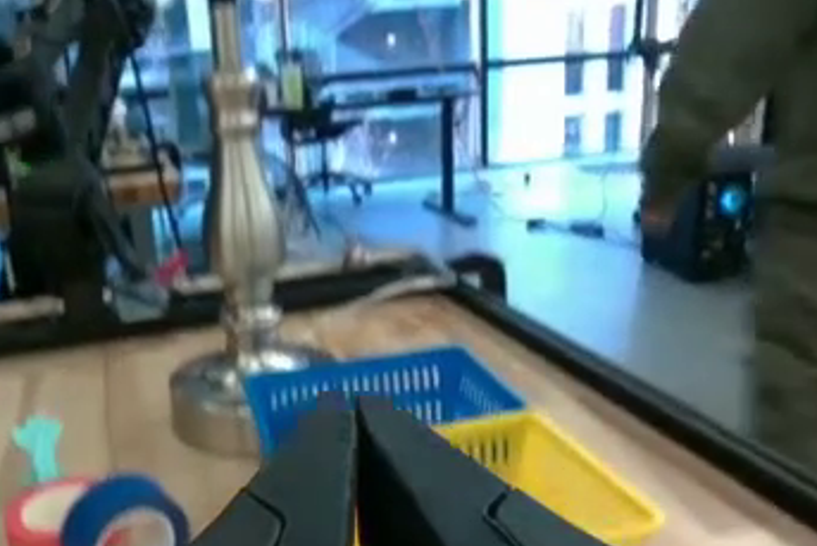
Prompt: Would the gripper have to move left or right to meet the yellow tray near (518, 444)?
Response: right

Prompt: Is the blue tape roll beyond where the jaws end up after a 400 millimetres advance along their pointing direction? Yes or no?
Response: no

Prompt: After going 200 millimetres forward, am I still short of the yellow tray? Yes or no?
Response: yes

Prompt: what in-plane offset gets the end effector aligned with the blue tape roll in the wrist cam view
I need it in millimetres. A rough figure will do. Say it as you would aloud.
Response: left by ninety-three millimetres, down by one hundred sixty-four millimetres

